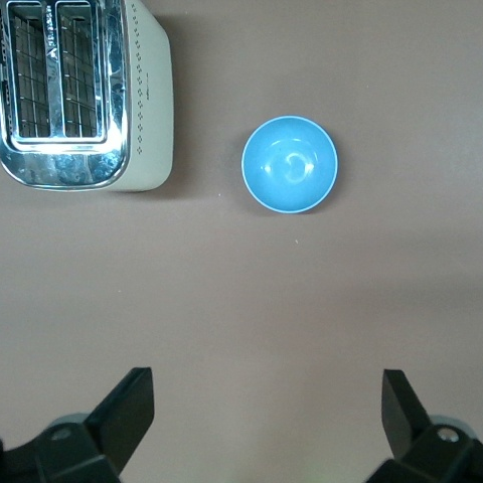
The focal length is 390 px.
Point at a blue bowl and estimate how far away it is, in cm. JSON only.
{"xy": [290, 158], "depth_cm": 58.2}
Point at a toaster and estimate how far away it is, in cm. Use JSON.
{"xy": [79, 69], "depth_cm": 44.6}
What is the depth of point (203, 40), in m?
0.579
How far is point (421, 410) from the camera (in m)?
0.119
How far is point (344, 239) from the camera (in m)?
0.611
